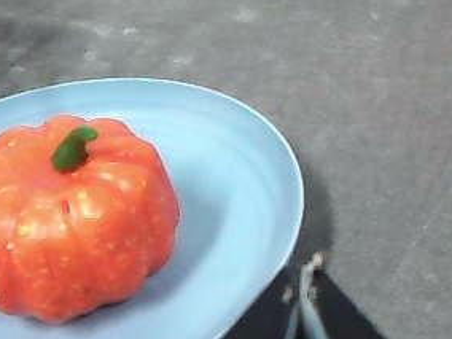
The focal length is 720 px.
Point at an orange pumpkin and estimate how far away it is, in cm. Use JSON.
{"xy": [62, 214], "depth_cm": 24.2}
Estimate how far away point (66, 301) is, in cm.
24.8
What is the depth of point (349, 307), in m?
0.109
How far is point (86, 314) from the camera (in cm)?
27.4
